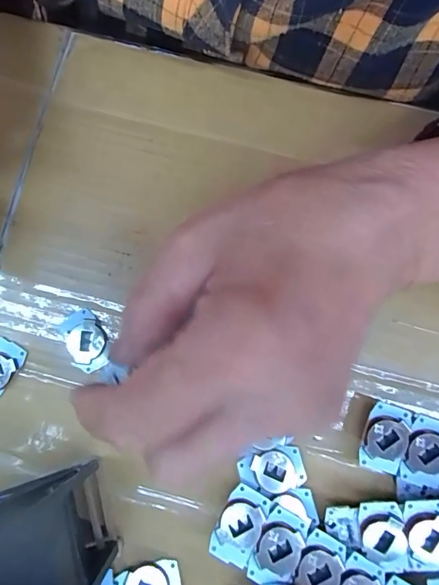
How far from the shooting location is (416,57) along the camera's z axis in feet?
0.623

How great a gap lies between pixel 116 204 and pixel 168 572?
6.93 inches

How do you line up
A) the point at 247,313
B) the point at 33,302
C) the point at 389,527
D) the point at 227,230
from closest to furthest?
the point at 247,313 < the point at 227,230 < the point at 389,527 < the point at 33,302

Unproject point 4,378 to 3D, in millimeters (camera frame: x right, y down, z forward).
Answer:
(-104, 41, 191)

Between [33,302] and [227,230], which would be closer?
[227,230]

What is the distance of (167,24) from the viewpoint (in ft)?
0.616

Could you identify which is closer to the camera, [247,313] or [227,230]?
[247,313]

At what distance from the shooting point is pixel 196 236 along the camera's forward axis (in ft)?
0.456

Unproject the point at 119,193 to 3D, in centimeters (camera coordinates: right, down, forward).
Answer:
(-5.4, -5.3, 20.9)

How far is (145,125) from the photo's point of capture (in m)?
0.213

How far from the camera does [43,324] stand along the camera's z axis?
20.0 cm

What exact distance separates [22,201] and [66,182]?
2.5cm

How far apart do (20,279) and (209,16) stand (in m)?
0.156

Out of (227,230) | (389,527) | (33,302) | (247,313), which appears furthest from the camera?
(33,302)

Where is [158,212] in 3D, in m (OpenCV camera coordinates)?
(-0.032, -0.042, 0.206)

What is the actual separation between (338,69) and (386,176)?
89mm

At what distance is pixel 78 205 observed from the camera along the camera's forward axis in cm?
20.9

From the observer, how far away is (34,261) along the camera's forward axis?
0.667 ft

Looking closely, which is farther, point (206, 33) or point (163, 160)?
point (163, 160)

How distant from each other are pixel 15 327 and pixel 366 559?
19.0 centimetres

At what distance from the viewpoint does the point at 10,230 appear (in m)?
0.205

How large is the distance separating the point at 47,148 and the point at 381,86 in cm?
17.9

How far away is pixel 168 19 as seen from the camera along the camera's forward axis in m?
0.185
